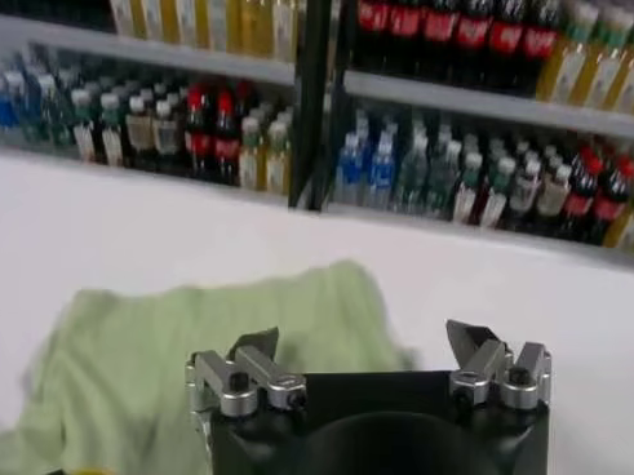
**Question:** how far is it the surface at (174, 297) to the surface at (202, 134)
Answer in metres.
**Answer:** 0.913 metres

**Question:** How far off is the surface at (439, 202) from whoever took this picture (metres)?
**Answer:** 1.063 metres

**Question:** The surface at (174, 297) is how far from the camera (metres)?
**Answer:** 0.249 metres

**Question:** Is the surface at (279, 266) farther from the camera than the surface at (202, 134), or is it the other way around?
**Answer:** the surface at (202, 134)

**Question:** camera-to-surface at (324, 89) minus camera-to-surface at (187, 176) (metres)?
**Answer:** -0.263 metres

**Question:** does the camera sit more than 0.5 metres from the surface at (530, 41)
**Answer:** yes

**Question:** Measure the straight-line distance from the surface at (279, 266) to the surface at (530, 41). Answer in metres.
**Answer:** 0.863 metres

